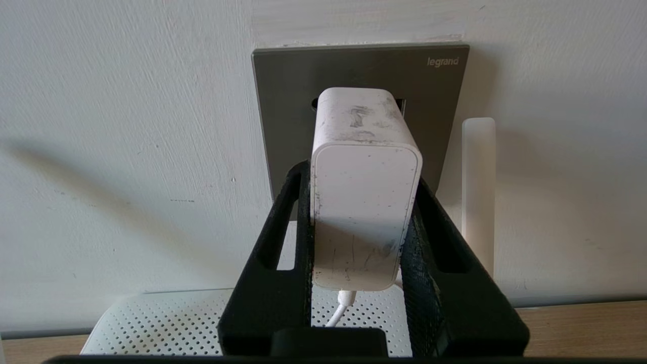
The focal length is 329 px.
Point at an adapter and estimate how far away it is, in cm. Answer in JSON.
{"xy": [364, 202], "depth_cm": 9.6}
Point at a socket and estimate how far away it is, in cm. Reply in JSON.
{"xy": [282, 101], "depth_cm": 14.4}
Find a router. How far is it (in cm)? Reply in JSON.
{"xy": [166, 323], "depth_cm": 21.4}
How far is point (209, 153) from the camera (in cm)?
16.9
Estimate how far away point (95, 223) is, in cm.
19.5
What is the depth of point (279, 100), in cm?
14.4
